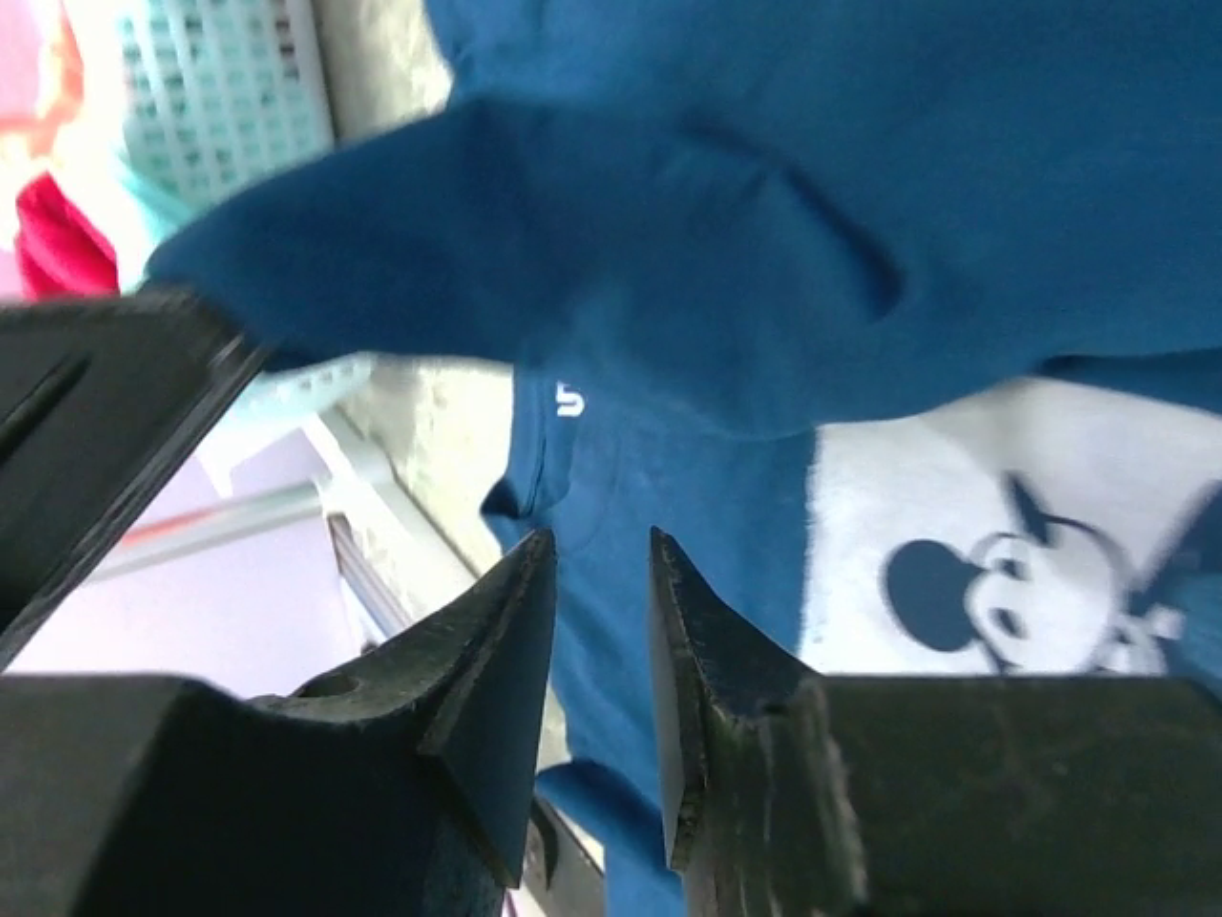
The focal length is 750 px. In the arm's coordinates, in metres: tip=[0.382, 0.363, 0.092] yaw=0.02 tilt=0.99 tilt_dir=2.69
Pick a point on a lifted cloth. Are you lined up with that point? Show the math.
Lifted cloth: pixel (726, 251)
Where the gripper would land if lowered straight down: (836, 450)
Error right in the picture ≈ -0.020 m
Error up in the picture ≈ 0.048 m
Picture right, in the arm's axes = (cos(yaw), sin(yaw)) = (cos(0.02), sin(0.02)) = (1.000, 0.020)
Picture up, in the arm's axes = (-sin(yaw), cos(yaw)) = (-0.020, 1.000)
Move = error right × picture right + error up × picture up = -0.020 × (1.000, 0.020) + 0.048 × (-0.020, 1.000) = (-0.021, 0.048) m
Goal = tip + move = (0.382, 0.363) + (-0.021, 0.048) = (0.361, 0.411) m
Length of the move = √((-0.021)² + 0.048²) = 0.052 m
Lined up (within 0.02 m)? 0.052 ≥ 0.02, so no
